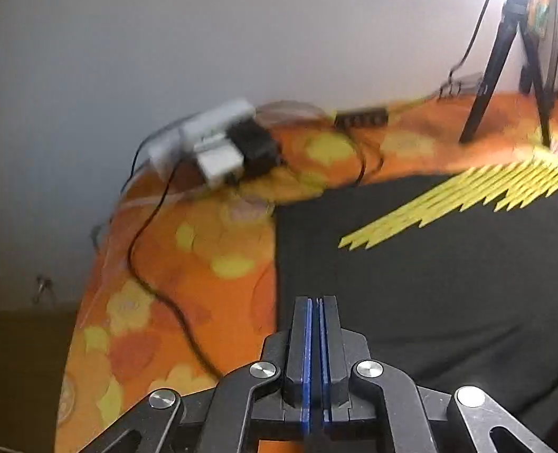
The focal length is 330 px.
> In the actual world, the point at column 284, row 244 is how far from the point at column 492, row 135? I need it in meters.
0.305m
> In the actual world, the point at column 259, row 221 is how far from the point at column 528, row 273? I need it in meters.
0.251m
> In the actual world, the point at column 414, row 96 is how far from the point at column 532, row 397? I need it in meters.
0.440m
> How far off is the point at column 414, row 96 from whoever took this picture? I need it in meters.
0.440m
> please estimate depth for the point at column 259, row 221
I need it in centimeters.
32.4cm
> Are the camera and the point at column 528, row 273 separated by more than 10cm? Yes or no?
yes
